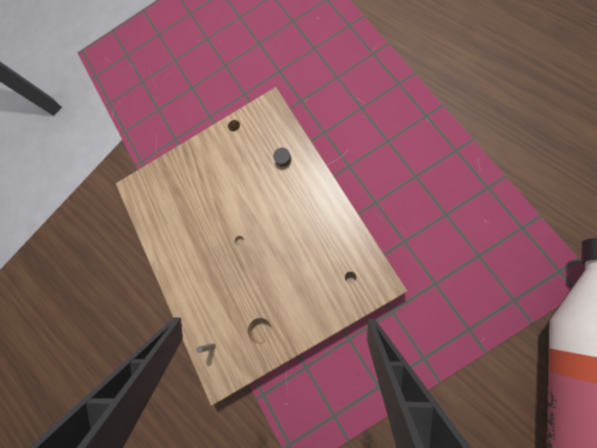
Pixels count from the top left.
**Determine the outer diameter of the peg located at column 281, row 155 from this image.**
13mm

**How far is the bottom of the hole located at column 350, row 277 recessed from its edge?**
10mm

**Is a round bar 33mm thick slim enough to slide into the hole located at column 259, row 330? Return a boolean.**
false

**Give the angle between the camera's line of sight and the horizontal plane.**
74°

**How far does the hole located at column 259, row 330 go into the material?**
10mm

